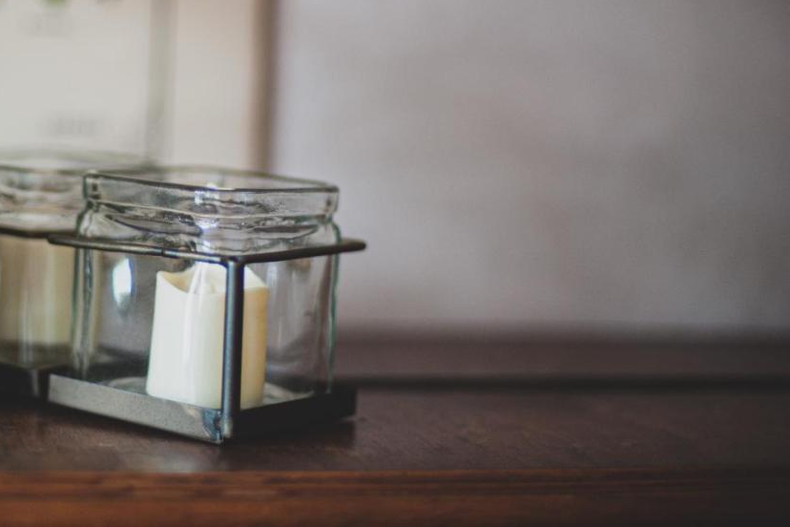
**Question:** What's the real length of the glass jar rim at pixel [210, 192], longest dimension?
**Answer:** 84 mm.

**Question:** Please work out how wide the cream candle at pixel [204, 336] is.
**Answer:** 37 mm.

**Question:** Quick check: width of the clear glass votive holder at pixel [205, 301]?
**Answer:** 85 mm.

